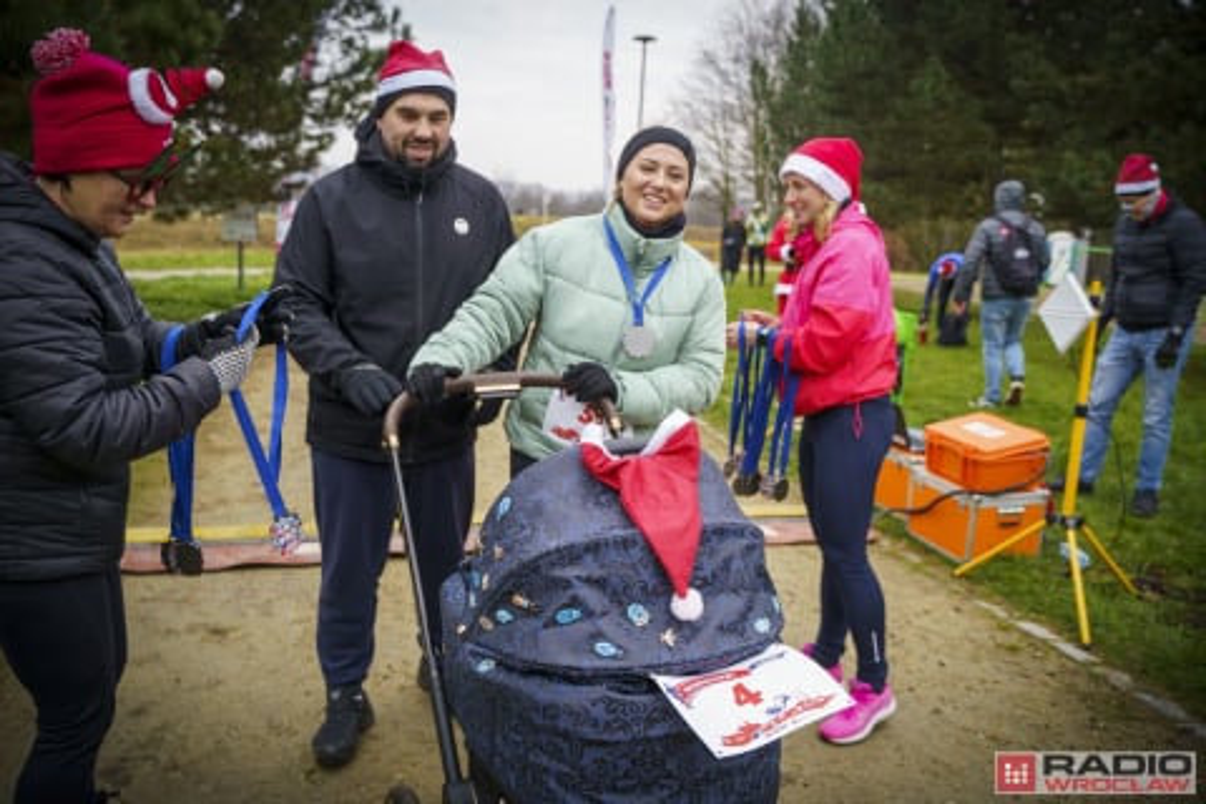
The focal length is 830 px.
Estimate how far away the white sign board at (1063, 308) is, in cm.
391.6
